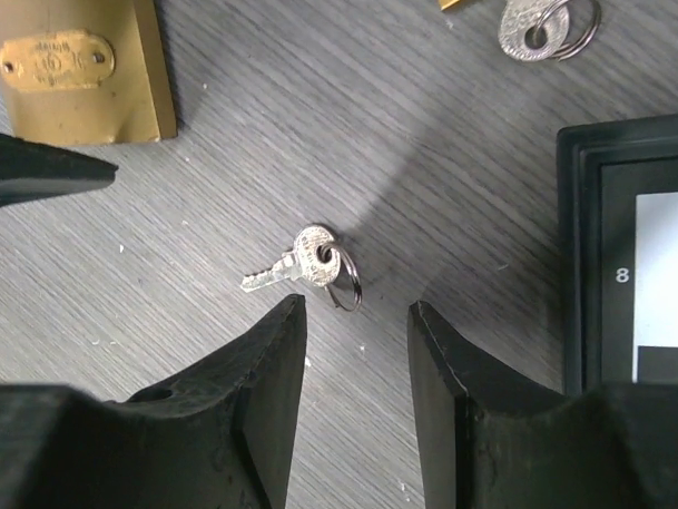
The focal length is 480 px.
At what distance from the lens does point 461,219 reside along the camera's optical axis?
0.445ft

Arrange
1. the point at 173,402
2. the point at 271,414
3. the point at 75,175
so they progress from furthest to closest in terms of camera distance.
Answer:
1. the point at 75,175
2. the point at 271,414
3. the point at 173,402

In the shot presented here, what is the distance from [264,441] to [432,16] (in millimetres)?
107

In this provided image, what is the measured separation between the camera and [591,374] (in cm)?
11.4

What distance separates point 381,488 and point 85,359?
14.9cm

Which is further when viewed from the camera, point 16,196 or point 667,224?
point 16,196

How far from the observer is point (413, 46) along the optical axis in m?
0.12

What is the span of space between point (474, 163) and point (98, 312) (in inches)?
6.84

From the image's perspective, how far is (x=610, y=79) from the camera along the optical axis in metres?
0.11

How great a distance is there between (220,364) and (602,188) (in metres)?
0.09

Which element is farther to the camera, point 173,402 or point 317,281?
point 317,281

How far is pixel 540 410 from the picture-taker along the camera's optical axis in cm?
6.8

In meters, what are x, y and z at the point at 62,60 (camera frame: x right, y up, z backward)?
(-0.084, 0.059, -0.150)

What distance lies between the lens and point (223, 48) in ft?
0.48

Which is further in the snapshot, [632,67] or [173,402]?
[632,67]

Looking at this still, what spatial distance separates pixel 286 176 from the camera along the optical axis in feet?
0.50

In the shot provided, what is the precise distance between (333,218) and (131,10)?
0.274 ft

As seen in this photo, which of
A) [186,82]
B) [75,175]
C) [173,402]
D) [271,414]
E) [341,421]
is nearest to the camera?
[173,402]

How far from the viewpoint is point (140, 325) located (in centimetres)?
20.7

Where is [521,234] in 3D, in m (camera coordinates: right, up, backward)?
(0.050, 0.006, -0.130)

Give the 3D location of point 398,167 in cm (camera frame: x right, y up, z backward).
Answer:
(1.7, 2.5, -13.8)

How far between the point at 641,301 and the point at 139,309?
181 millimetres

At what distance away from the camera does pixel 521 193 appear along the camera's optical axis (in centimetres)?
12.6
